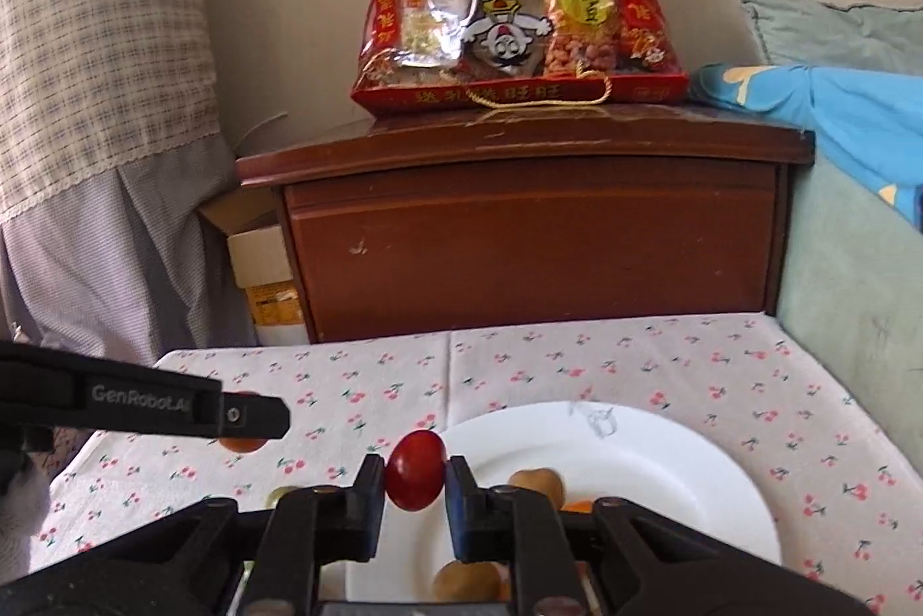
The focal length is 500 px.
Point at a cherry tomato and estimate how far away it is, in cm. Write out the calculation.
Position in the image: (418, 460)
Edges: (410, 510), (419, 431)
Span in pixels = √((419 − 410)² + (510 − 431)²) = 80 px
Actual span ≈ 2.3 cm
Distance = focal length × actual span ÷ span in pixels = 500 × 2.3 ÷ 80 = 14.4 cm
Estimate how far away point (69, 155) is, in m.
0.451
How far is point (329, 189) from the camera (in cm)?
39.8
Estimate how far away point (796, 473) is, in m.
0.215
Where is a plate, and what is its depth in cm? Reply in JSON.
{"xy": [605, 450], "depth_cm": 25.9}
